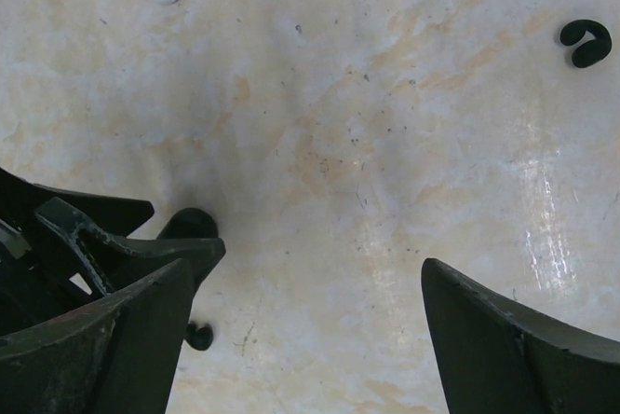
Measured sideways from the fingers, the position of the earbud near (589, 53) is 16 cm to the right.
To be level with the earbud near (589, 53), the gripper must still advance 13 cm.
